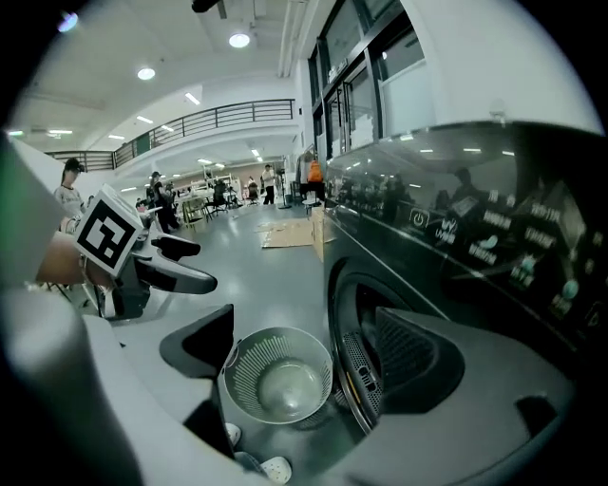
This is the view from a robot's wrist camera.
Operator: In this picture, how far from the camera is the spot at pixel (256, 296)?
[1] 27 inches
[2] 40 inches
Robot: 2
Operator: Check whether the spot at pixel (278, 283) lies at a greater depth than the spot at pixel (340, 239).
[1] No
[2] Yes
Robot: 2
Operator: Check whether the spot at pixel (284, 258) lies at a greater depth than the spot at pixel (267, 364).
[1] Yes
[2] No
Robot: 1
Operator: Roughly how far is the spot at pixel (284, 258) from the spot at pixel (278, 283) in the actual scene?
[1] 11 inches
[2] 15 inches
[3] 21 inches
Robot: 2
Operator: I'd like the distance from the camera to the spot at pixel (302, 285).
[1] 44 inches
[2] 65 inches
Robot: 1
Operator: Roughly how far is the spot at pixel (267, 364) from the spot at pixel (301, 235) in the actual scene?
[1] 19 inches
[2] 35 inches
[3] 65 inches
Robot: 3
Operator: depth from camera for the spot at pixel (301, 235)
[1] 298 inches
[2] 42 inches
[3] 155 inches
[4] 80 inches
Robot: 4
